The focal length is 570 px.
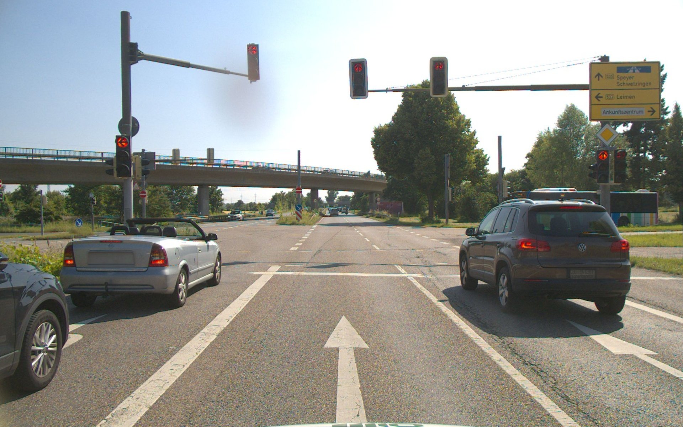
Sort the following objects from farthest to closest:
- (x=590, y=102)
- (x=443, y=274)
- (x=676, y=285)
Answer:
(x=590, y=102) > (x=443, y=274) > (x=676, y=285)

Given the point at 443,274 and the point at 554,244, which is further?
the point at 443,274

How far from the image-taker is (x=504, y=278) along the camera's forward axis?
9.01 m

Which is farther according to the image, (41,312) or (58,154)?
(58,154)

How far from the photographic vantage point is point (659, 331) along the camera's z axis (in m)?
7.39

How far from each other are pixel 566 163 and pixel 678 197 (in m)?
17.4

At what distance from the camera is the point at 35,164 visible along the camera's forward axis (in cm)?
5760

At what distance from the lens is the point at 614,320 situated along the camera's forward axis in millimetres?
8154

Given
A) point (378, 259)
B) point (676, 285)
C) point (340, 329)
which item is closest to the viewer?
point (340, 329)

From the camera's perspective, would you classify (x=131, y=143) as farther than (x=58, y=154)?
No

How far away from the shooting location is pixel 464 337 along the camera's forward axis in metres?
6.85

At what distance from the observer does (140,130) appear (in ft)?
54.6

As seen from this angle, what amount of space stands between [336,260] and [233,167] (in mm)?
64873

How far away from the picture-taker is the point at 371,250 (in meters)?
21.1

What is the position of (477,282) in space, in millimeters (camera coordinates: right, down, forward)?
(2507, 1334, 11074)

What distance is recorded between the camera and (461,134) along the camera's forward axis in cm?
6006

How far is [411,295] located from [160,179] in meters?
68.3

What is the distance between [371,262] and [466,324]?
8.84 meters

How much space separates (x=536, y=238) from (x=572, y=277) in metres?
0.75

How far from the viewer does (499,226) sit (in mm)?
9773

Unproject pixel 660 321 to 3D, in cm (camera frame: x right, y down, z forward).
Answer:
(445, 150, 815)

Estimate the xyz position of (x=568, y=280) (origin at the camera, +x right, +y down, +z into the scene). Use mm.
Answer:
(3026, 914, 7859)

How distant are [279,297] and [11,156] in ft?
189
